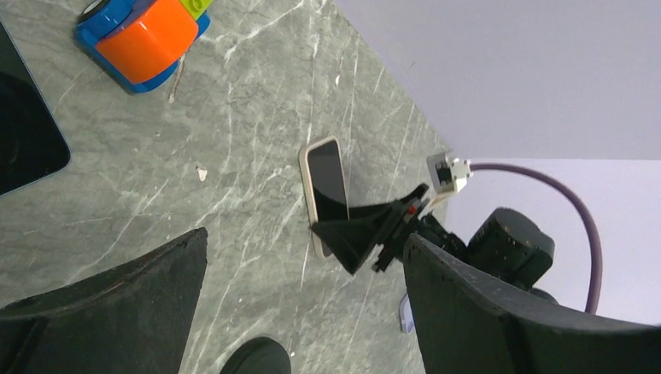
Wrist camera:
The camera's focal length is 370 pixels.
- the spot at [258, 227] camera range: 38.6 cm.
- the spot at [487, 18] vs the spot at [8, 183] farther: The spot at [487, 18].
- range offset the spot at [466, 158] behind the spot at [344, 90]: 50.3 cm.
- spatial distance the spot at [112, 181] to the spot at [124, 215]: 2.7 cm.
